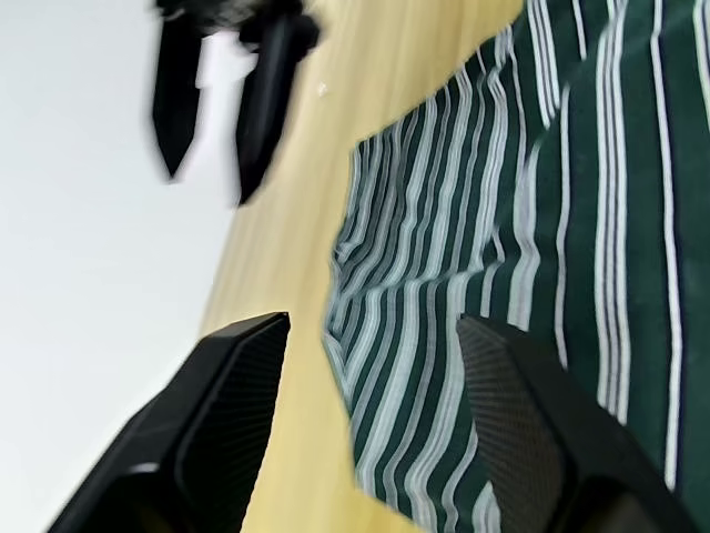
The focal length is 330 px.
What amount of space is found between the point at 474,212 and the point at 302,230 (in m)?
0.26

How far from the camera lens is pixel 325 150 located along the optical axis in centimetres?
43.9

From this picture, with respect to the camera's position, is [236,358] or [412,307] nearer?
[236,358]

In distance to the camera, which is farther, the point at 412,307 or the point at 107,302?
the point at 107,302

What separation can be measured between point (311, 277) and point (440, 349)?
20.8 centimetres

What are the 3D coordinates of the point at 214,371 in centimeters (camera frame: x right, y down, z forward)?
(-2.8, 1.6, 6.4)

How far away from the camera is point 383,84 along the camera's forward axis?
1.211 ft

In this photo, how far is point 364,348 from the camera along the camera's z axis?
249 millimetres

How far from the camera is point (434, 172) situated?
25.4 centimetres

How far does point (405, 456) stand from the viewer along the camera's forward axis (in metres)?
0.19

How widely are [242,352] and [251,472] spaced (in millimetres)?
27

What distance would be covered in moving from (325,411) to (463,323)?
20.2 centimetres

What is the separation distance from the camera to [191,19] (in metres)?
0.17

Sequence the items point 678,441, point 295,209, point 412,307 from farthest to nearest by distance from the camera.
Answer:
1. point 295,209
2. point 412,307
3. point 678,441

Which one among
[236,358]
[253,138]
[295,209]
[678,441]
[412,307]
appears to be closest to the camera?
[236,358]

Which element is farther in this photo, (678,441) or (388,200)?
(388,200)

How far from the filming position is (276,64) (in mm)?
156

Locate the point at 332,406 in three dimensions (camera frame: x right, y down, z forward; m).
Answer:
(-0.022, 0.092, 0.262)

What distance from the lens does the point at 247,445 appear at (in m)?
0.07

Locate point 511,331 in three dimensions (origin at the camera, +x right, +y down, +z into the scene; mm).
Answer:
(35, 10, 78)

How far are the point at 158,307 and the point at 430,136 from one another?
611 millimetres

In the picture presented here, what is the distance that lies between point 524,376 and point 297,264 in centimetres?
36.3

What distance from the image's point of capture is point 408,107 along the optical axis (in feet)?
1.03
